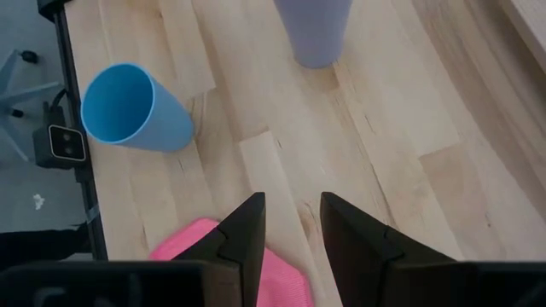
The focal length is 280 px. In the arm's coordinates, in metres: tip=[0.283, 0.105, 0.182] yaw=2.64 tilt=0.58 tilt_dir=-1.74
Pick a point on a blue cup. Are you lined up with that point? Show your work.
Blue cup: pixel (135, 116)
Going straight down, the gripper lands at: (318, 205)
Offset right in the image ≈ -0.205 m
Offset up in the image ≈ 0.101 m
Image right, in the arm's axes = (cos(yaw), sin(yaw)) = (cos(2.64), sin(2.64)) = (-0.877, 0.481)
Image up, in the arm's axes = (-sin(yaw), cos(yaw)) = (-0.481, -0.877)
Move = offset right × image right + offset up × image up = -0.205 × (-0.877, 0.481) + 0.101 × (-0.481, -0.877) = (0.131, -0.187) m
Goal = tip + move = (0.283, 0.105) + (0.131, -0.187) = (0.414, -0.082) m
Length of the move = √(0.131² + (-0.187)²) = 0.228 m
Lined up (within 0.02 m)? 0.228 ≥ 0.02, so no
